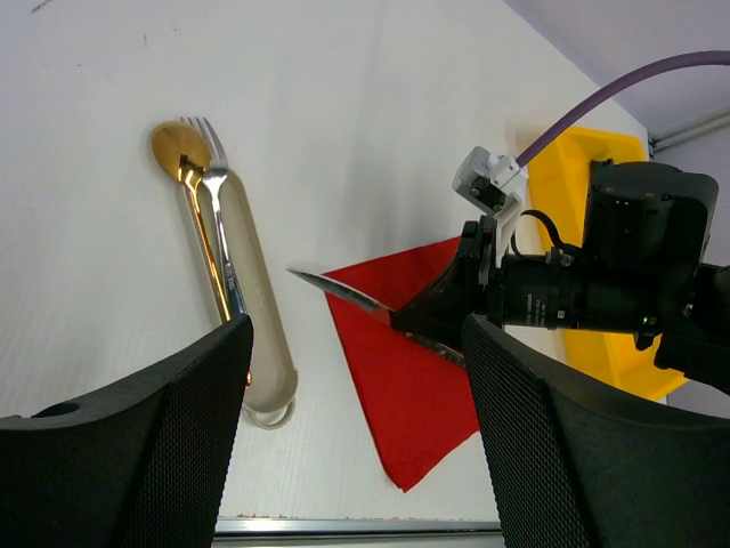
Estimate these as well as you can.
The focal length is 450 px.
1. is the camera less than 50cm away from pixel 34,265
Yep.
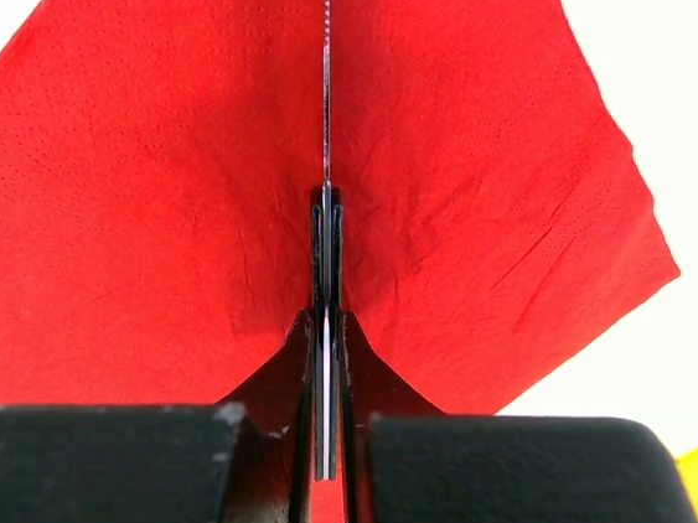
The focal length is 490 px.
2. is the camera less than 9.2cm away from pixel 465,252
Nope.
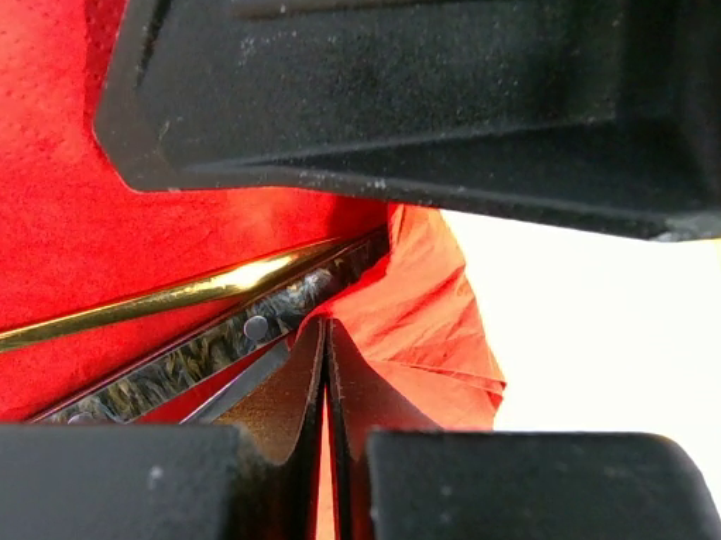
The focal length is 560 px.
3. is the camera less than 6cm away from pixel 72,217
Nope.
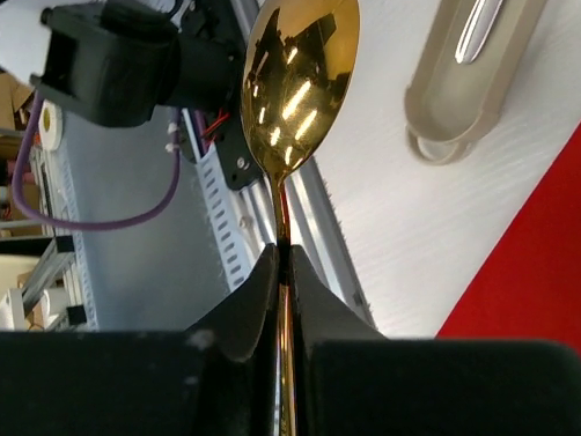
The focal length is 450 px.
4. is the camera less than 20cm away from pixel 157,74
Nope.
